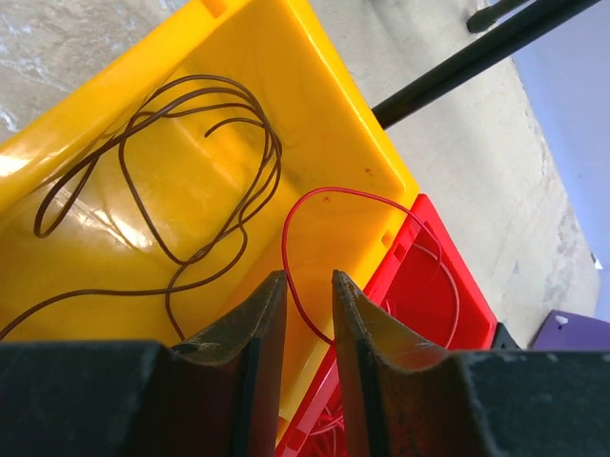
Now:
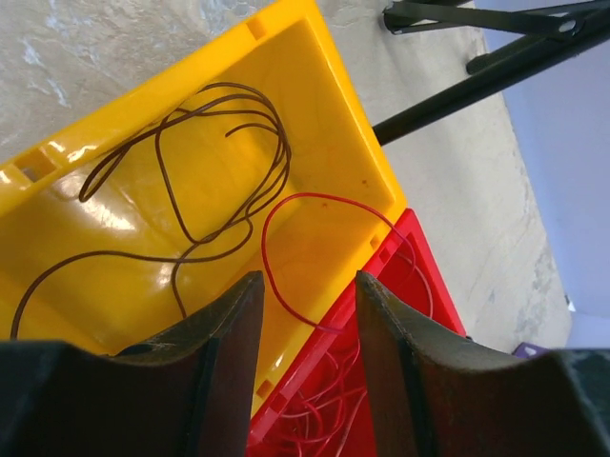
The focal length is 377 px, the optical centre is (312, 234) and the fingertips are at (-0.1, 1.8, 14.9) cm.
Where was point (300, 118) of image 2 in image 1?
[287, 107]
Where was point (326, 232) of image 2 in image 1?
[331, 231]
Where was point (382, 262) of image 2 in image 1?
[398, 259]
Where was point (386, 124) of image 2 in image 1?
[387, 103]
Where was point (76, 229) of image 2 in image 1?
[44, 269]
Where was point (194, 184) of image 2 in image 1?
[174, 195]
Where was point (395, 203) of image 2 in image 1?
[405, 190]
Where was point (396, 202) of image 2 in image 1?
[407, 189]
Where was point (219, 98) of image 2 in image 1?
[187, 94]
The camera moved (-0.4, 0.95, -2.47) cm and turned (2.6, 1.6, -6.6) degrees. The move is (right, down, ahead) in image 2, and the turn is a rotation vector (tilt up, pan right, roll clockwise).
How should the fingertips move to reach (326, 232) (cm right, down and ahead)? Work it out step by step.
Match in image 1: (331, 231)
Lens distortion: small
Without the rotation = (331, 231) rotated by (-2.6, -1.6, 6.6) degrees = (320, 250)
Shift in y = 250 - 232 = 18 px
Pixels from centre = 250 - 234 = 16 px
Depth = (focal length × move down - pixels from centre × move ahead) / shift = (377 × 0.95 - 16 × (-2.47)) / 18 = (358.15 - (-39.52)) / 18 = 397.67 / 18 = 22.1 cm
Right of the camera = (x - centre x) × depth / focal length = (326 - 312) × 22.1 / 377 = 0.8 cm
Down from the camera = (y - centre y) × depth / focal length = (232 - 234) × 22.1 / 377 = -0.1 cm
Offset = (right, down, depth) - fingertips = (0.8, -0.1, 22.1) - (-0.1, 1.8, 14.9) = (0.9, -1.9, 7.2) cm
Between the fingers? no
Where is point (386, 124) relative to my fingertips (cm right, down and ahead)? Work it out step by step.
Match in image 1: (387, 103)
Lens distortion: small
Without the rotation = (387, 103) rotated by (-2.6, -1.6, 6.6) degrees = (388, 131)
Shift in y = 131 - 124 = 7 px, too small to triangulate
Depth ≈ 21.1 cm
Right of the camera = (x - centre x) × depth / focal length = (386 - 312) × 21.1 / 377 = 4.1 cm
Down from the camera = (y - centre y) × depth / focal length = (124 - 234) × 21.1 / 377 = -6.2 cm
Offset = (right, down, depth) - fingertips = (4.1, -6.2, 21.1) - (-0.1, 1.8, 14.9) = (4.2, -8.0, 6.2) cm
Between the fingers? no
